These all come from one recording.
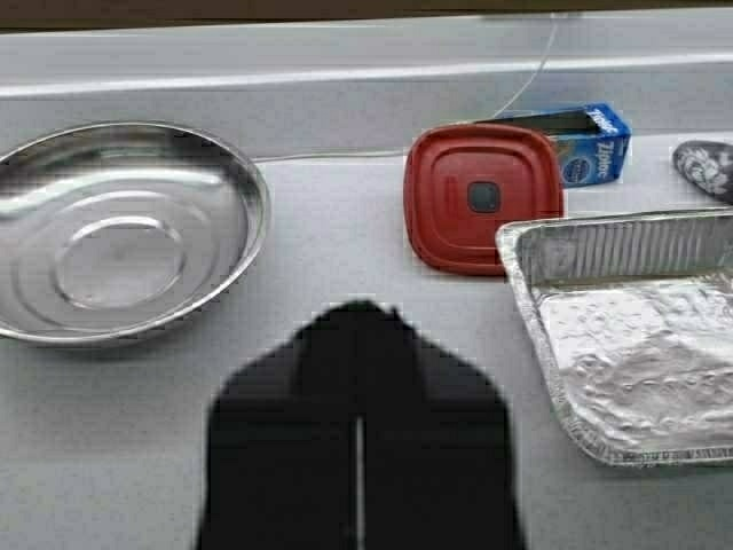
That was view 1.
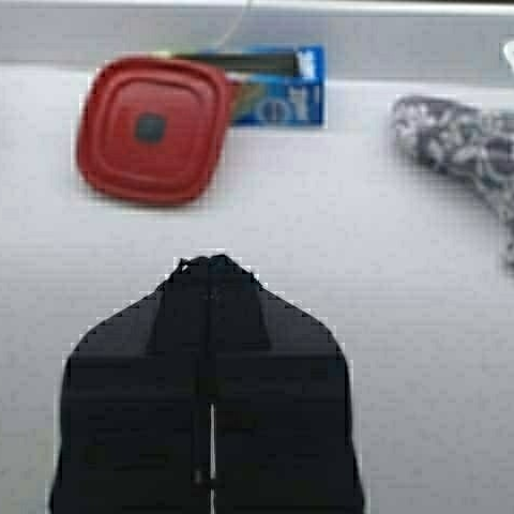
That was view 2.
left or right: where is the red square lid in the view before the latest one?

Right.

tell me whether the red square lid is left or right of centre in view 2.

Left.

